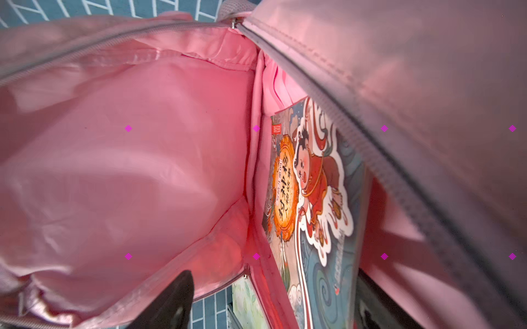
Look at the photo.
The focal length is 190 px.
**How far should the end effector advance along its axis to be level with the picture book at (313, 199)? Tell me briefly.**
3.9 cm more.

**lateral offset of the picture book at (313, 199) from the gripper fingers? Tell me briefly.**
About 3.1 cm to the right, I think.

